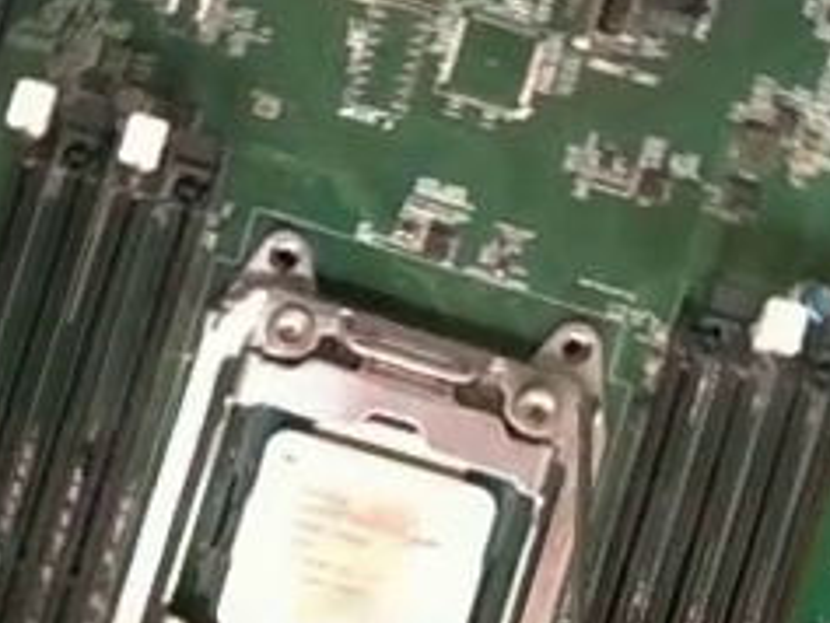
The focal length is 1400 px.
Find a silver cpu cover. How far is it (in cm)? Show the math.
Location: (365, 481)
Opposite edges: (156, 488), (556, 605)
Span in pixels = √((556 − 156)² + (605 − 488)²) = 417 px
True span ≈ 7.5 cm
Depth = focal length × true span ÷ span in pixels = 1400 × 7.5 ÷ 417 = 25.2 cm
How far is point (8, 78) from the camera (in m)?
0.26
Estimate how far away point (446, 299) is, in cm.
25.5
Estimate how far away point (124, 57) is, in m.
0.26
